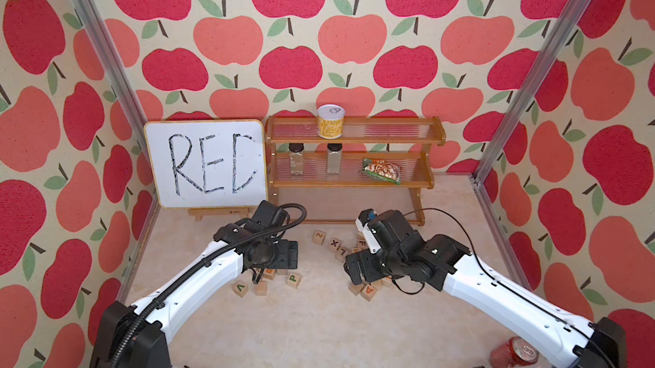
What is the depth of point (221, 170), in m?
1.016
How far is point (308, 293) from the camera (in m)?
0.937
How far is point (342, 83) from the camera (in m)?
1.009
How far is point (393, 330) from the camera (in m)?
0.876
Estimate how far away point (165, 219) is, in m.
1.095
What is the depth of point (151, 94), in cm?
101.8
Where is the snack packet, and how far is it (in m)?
(391, 171), 0.954 m
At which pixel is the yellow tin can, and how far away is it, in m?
(331, 119), 0.880 m
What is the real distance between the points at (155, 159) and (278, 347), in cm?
64.8
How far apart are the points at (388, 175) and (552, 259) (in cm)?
49.7
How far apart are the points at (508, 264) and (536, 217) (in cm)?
16.2
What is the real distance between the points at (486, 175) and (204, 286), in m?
1.127
